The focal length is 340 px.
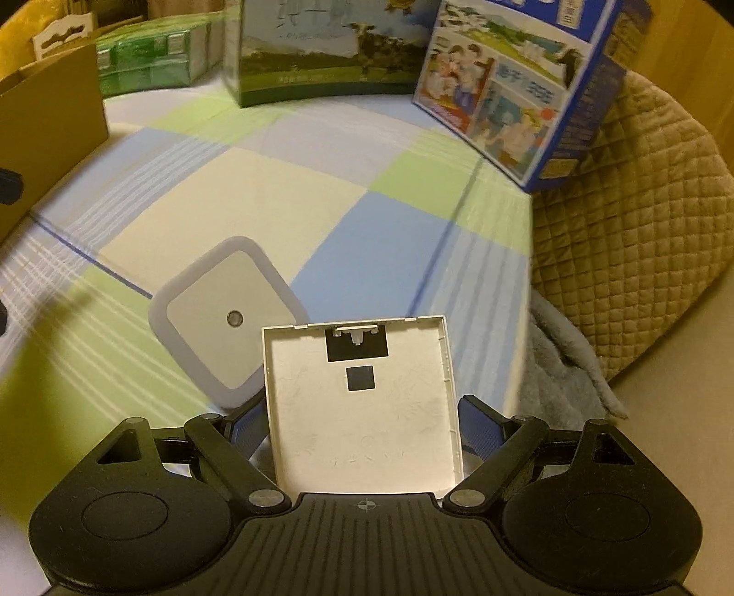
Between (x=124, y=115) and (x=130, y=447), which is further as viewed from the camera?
(x=124, y=115)

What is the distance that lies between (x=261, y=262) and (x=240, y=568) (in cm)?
13.6

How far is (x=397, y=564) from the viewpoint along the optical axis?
0.041 m

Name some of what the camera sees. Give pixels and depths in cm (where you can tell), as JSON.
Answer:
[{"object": "quilted tan cushion", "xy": [633, 257], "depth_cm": 41.3}, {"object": "checked tablecloth", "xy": [320, 206], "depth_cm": 25.6}, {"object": "white square plug-in light", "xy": [229, 317]}, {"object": "white square cover plate", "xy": [362, 404], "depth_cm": 13.8}]

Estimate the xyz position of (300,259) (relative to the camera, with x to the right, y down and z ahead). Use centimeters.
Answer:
(-4.4, -3.8, 22.2)

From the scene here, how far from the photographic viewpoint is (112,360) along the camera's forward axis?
15.7 cm

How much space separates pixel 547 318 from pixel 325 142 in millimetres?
427

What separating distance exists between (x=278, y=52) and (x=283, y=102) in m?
0.071

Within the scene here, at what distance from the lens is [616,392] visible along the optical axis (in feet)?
2.050

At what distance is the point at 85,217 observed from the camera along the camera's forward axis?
21.0 centimetres

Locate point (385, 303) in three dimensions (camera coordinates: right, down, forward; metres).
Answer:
(0.011, -0.008, 0.214)

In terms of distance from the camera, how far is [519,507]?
0.051 m

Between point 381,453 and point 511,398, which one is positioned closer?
point 381,453

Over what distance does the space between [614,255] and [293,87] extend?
0.519 m

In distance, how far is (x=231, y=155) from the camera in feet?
0.917

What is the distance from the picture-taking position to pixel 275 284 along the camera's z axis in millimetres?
154

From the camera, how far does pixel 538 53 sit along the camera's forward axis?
23.5cm

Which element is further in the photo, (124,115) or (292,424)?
(124,115)
